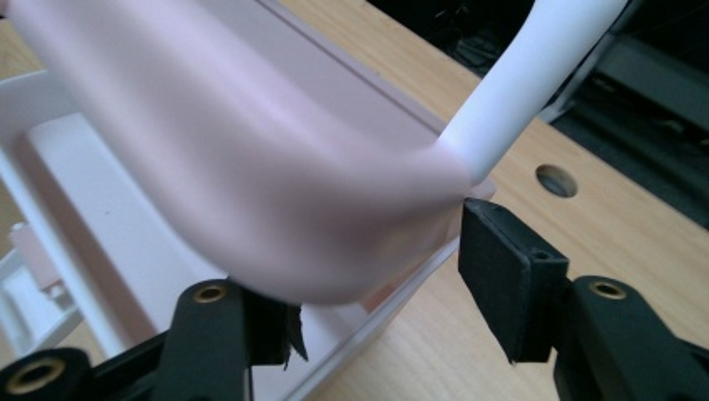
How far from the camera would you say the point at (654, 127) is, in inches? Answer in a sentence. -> From the viewpoint of this photo, the point at (654, 127) is 66.1 in away.
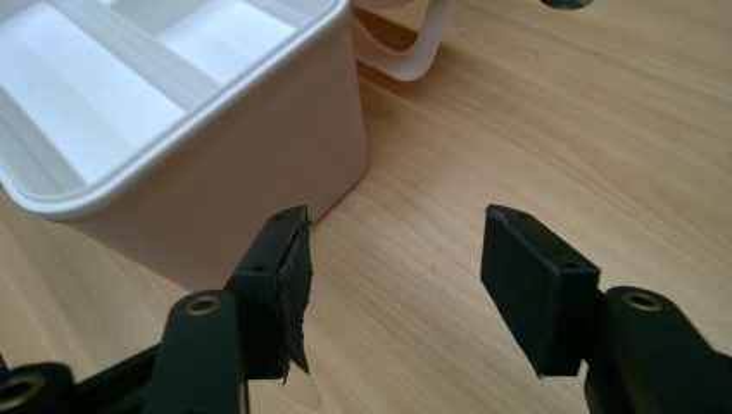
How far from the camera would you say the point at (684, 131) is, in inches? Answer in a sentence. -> From the viewpoint of this photo, the point at (684, 131) is 10.3 in away.
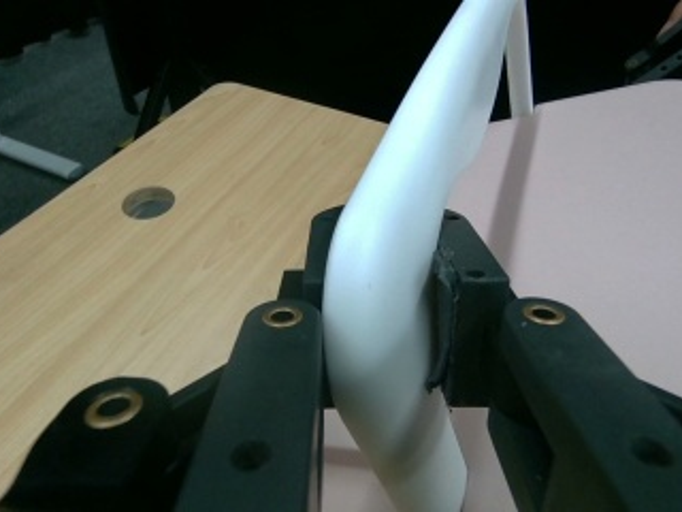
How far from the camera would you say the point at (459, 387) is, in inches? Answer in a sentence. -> From the viewpoint of this photo, the point at (459, 387) is 3.6 in away.
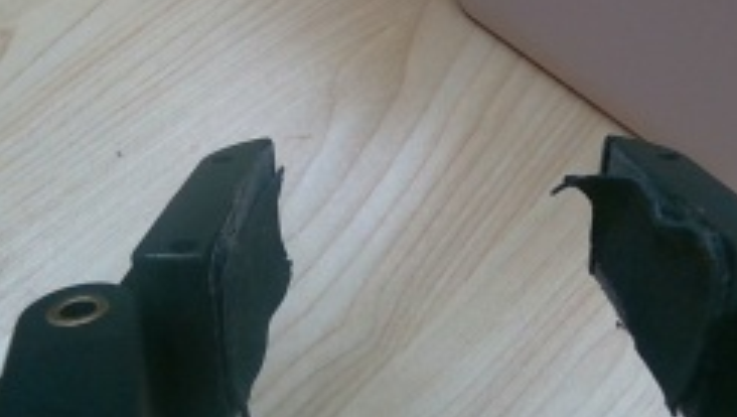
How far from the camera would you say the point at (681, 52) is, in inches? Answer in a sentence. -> From the viewpoint of this photo, the point at (681, 52) is 7.6 in away.
